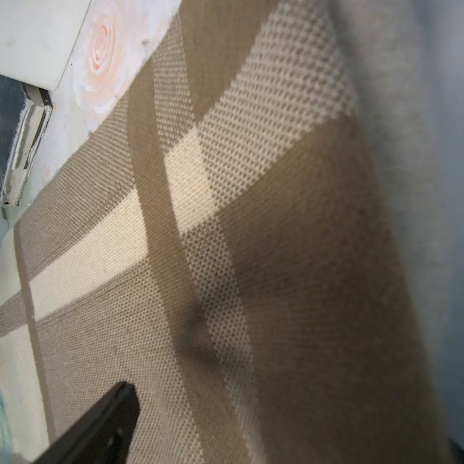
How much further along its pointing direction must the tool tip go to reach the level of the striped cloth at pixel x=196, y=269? 25 mm
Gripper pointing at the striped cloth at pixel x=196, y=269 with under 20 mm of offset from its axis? no
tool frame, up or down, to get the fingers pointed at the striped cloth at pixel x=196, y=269 up
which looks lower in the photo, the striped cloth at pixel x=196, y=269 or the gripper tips the gripper tips
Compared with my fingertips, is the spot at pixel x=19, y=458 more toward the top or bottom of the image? bottom
